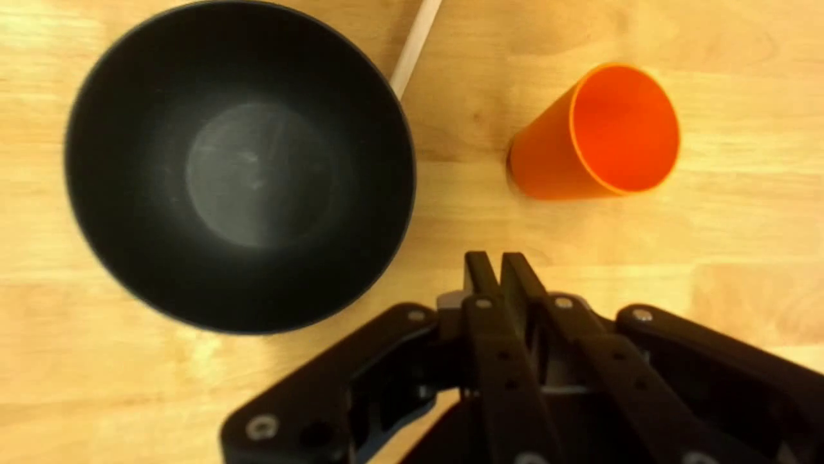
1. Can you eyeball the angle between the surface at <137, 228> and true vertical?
23 deg
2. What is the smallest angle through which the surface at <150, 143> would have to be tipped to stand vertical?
32 deg
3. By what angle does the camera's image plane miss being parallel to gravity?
76 deg
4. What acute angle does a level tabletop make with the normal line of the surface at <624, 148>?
5 deg
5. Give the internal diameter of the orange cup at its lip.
2.4 inches
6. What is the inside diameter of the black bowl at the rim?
6.4 inches
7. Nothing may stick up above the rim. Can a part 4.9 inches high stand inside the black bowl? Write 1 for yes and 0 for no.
0
